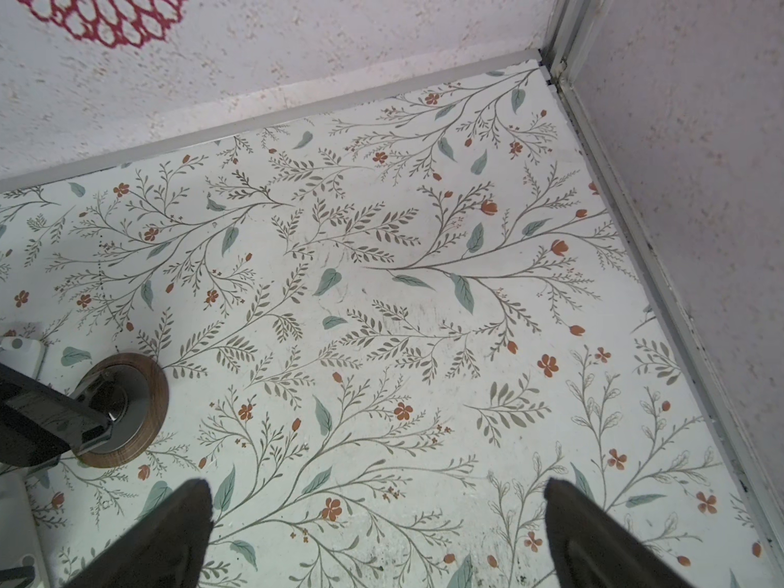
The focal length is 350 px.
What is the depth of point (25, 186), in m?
0.420
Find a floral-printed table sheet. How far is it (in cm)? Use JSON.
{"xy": [367, 273], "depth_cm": 33.6}
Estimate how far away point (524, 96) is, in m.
0.381
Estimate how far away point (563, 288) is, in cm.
31.0
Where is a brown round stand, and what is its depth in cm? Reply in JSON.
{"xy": [138, 376], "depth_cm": 31.5}
